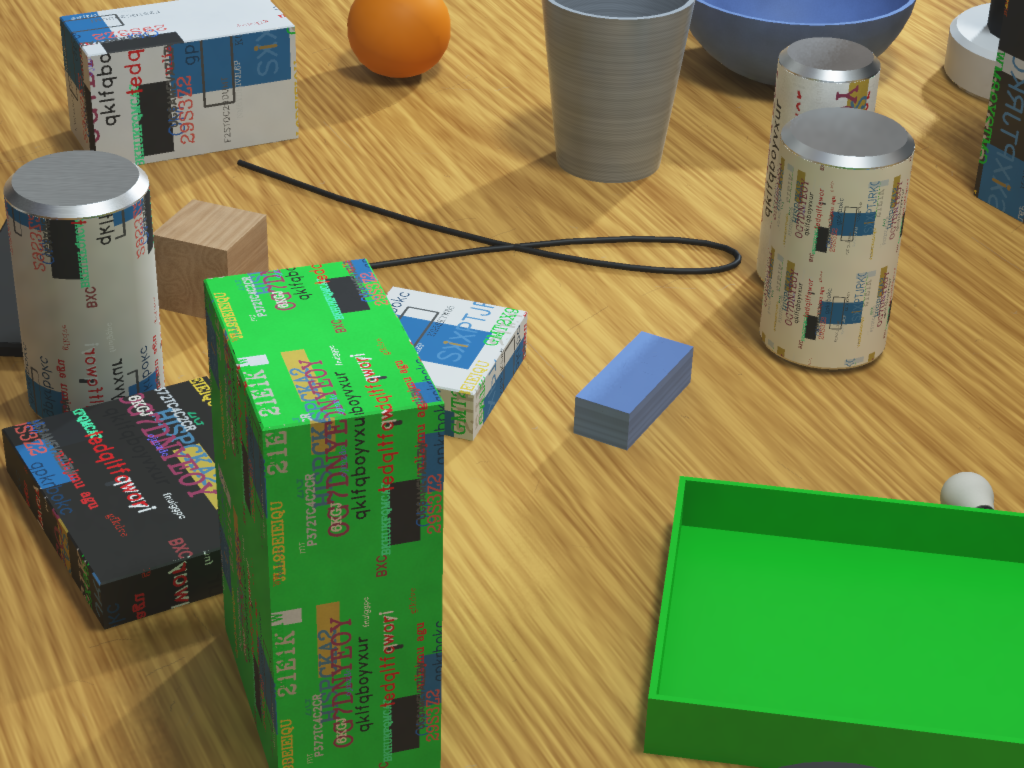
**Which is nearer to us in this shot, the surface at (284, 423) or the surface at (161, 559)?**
The surface at (284, 423) is closer.

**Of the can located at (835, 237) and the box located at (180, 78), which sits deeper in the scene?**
It's the box.

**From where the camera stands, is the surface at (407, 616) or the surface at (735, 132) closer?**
The surface at (407, 616), by the look of it.

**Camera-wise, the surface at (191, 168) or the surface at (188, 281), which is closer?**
The surface at (188, 281) is nearer.

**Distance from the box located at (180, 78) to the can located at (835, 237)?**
About 429 mm, straight-line.

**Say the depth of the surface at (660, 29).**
Depth: 1143 mm.

